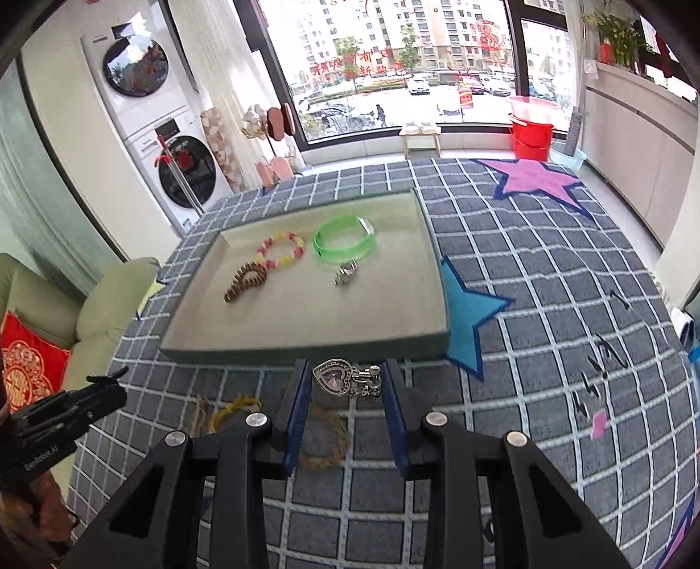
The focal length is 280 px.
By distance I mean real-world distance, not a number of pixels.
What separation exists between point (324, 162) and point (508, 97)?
1474mm

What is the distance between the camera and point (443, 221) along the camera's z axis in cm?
31.6

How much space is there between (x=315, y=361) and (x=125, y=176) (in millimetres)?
1145

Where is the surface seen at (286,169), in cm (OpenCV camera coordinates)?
(-43.1, -80.0, 175.0)

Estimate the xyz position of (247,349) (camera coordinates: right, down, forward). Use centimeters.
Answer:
(-8.4, 5.3, 20.9)

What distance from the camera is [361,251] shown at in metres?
0.296

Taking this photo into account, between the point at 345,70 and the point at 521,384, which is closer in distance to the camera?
the point at 521,384

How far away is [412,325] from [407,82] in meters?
1.983

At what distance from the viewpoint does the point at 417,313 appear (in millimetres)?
235

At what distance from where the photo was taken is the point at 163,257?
988 millimetres

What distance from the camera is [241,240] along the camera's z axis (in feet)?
1.246

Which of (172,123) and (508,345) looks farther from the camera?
(172,123)

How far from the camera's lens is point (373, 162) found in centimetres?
182.2

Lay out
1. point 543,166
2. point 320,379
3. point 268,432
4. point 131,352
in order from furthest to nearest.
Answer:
point 543,166, point 131,352, point 320,379, point 268,432

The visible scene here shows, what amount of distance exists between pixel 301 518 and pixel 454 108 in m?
2.186

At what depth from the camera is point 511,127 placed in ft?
4.906

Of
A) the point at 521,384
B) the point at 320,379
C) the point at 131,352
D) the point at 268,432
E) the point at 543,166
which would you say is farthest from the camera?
the point at 543,166

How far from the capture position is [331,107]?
175.0 cm

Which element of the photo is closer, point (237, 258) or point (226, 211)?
point (237, 258)

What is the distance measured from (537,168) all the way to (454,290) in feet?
1.112

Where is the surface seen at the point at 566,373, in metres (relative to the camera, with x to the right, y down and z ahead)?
(0.173, 0.067, 0.159)

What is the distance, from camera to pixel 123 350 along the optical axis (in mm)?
304

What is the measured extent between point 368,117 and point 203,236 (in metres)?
1.801
